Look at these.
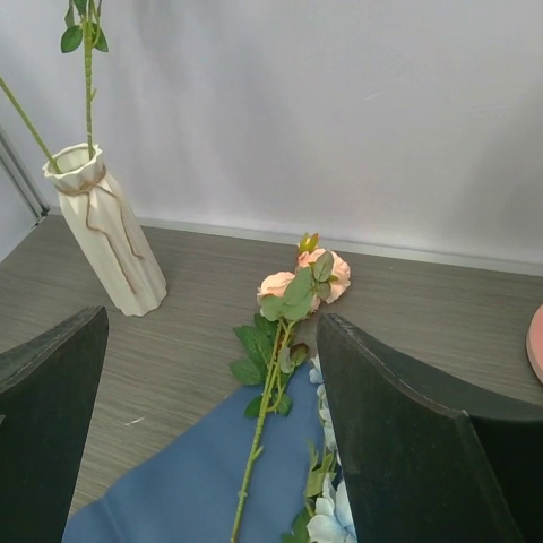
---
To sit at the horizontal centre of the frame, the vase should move right.
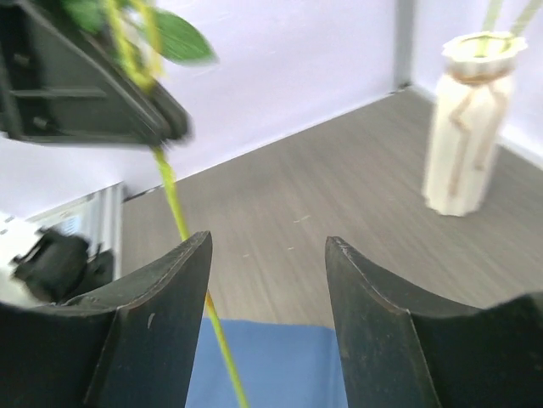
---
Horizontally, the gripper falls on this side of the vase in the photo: left
